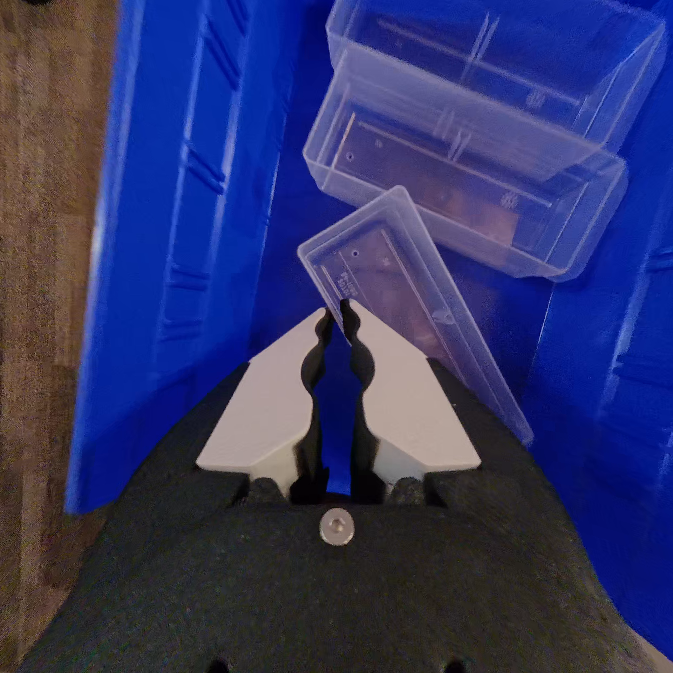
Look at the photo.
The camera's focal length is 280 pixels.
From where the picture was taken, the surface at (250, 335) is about 19.2 cm away.
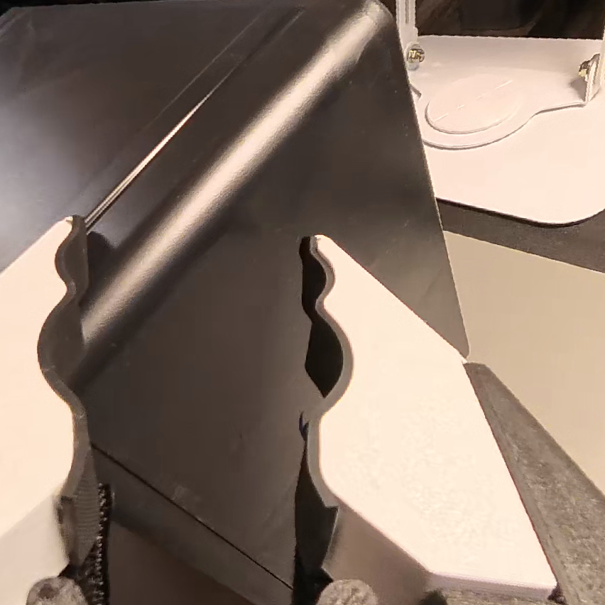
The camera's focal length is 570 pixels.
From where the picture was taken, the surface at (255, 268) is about 16.1 cm away.
